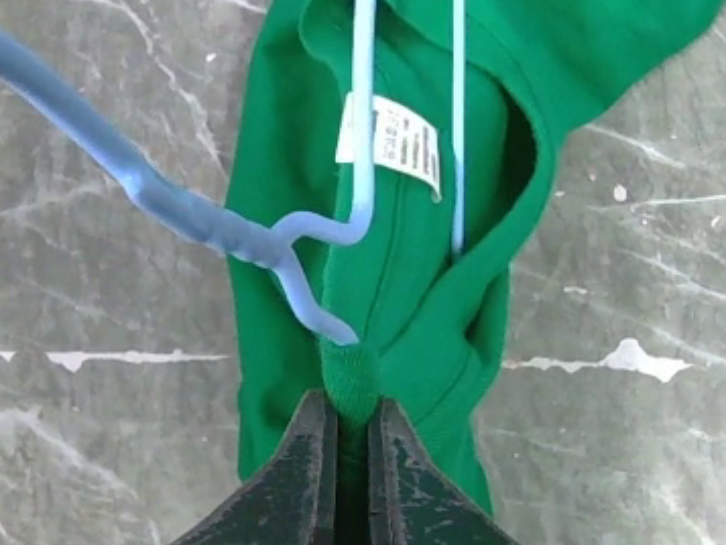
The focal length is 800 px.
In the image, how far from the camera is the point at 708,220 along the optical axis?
38.3 cm

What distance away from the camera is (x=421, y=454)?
11.1 cm

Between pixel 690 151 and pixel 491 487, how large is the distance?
0.623 ft

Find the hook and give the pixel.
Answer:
[23,62]

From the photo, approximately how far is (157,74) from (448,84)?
0.23 m

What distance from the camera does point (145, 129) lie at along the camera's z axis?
436 mm

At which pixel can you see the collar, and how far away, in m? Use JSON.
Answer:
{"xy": [348, 401], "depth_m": 0.132}

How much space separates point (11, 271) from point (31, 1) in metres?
0.15

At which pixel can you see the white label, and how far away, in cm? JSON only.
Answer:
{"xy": [389, 147], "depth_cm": 21.7}

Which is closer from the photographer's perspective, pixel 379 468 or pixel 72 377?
pixel 379 468

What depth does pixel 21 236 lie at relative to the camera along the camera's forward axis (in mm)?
439

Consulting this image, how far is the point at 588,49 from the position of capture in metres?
0.37

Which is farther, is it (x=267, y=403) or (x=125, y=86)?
(x=125, y=86)

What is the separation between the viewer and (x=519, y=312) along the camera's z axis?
39.0 cm

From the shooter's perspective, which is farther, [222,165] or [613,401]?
[222,165]

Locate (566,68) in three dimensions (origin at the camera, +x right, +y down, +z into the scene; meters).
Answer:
(0.095, -0.095, 0.374)

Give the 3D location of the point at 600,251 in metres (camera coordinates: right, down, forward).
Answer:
(0.116, -0.010, 0.389)

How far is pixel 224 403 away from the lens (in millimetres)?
407

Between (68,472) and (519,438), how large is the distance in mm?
235

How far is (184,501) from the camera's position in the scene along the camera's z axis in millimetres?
403
